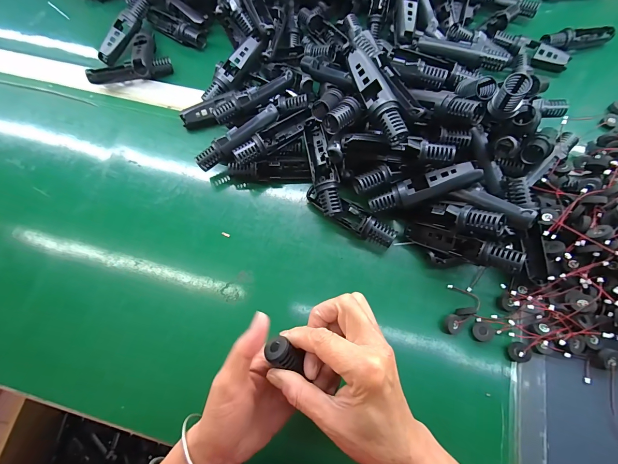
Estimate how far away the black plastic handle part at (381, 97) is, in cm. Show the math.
Edge pixels: (353, 49), (400, 143)
True span ≈ 11.5 cm
Apparent span = sqrt((400 - 353)^2 + (143 - 49)^2) = 105 px
Focal length ≈ 300 px
Depth = focal length * true span / apparent span = 300 * 11.5 / 105 = 32.9 cm
